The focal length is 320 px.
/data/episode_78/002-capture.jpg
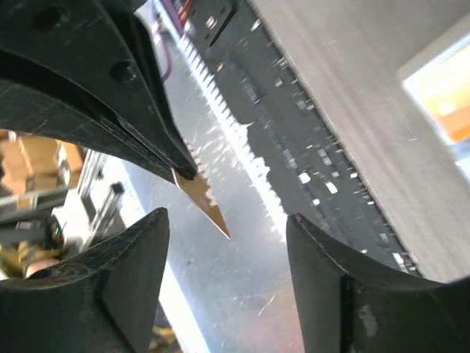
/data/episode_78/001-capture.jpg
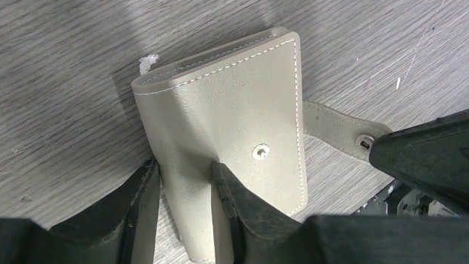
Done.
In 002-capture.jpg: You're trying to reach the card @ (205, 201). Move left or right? Left for the card @ (205, 201).
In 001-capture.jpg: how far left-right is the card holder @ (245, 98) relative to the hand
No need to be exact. Just about 3 cm to the right.
